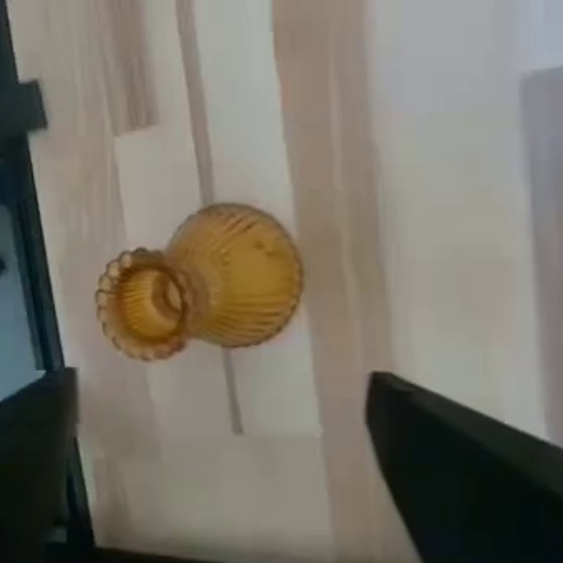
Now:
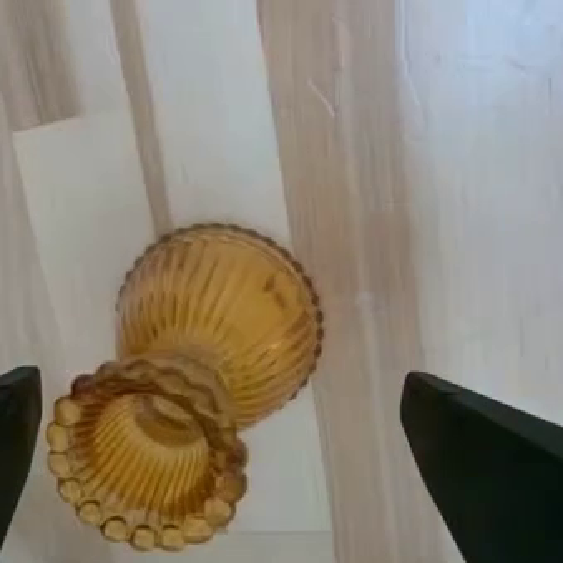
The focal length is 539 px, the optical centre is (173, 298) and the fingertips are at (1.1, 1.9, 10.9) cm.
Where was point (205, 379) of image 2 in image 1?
[197, 286]
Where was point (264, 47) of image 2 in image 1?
[279, 83]
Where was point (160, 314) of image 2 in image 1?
[191, 246]
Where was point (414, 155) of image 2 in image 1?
[379, 158]
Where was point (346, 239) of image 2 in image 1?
[333, 226]
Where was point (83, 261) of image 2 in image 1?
[154, 224]
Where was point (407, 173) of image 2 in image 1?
[375, 172]
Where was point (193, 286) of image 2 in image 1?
[213, 234]
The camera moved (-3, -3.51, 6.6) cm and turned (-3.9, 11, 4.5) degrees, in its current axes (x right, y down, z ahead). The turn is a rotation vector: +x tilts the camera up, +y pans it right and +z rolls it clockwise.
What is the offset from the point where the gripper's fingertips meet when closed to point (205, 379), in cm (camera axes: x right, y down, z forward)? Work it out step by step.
Same point in image 1: (197, 286)
Lens distortion: small
Without the rotation = (197, 286) rotated by (3.9, -11, -4.5) degrees = (90, 251)
Parallax in y = 251 - 379 = -128 px
Pixels from centre = 251 - 298 = -47 px
Depth = (focal length * move down - pixels from centre * move ahead) / parallax = (539 * (-3.51) - (-47) * 6.6) / (-128) = (-1891.89 - (-310.2)) / (-128) = -1581.69 / (-128) = 12.4 cm
Right of the camera = (x - centre x) * depth / focal length = (205 - 173) * 12.4 / 539 = 0.7 cm
Down from the camera = (y - centre y) * depth / focal length = (379 - 298) * 12.4 / 539 = 1.9 cm
From the fingertips = (right, down, depth) - fingertips = (0.7, 1.9, 12.4) - (1.1, 1.9, 10.9) = (-0.4, 0.0, 1.5) cm
Between the fingers? maybe
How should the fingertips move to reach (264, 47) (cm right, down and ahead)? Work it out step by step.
Same point in image 1: (279, 83)
Lens distortion: small
Without the rotation = (279, 83) rotated by (3.9, -11, -4.5) degrees = (157, 39)
Parallax in x = 157 - 264 = -107 px
Pixels from centre = 157 - 173 = -16 px
Depth = (focal length * move right - pixels from centre * move ahead) / parallax = (539 * (-3) - (-16) * 6.6) / (-107) = (-1617 - (-105.6)) / (-107) = -1511.4 / (-107) = 14.1 cm
Right of the camera = (x - centre x) * depth / focal length = (264 - 173) * 14.1 / 539 = 2.4 cm
Down from the camera = (y - centre y) * depth / focal length = (47 - 298) * 14.1 / 539 = -6.6 cm
From the fingertips = (right, down, depth) - fingertips = (2.4, -6.6, 14.1) - (1.1, 1.9, 10.9) = (1.3, -8.5, 3.2) cm
Between the fingers? no
